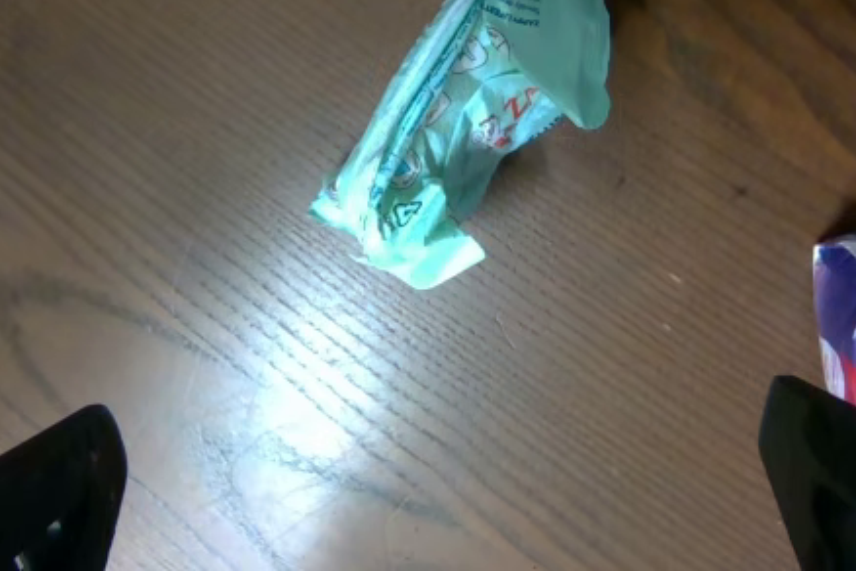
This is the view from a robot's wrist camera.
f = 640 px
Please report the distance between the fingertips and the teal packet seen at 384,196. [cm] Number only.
9.0
